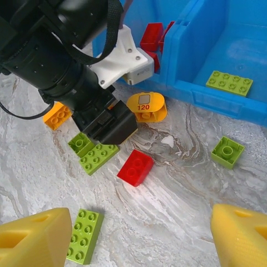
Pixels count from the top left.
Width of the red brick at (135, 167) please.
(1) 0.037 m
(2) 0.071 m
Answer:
1
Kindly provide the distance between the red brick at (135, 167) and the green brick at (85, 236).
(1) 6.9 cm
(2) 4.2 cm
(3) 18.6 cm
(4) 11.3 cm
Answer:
4
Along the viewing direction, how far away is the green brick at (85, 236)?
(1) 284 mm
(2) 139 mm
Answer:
1
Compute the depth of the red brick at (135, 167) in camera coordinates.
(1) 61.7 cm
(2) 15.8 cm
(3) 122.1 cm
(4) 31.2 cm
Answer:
4
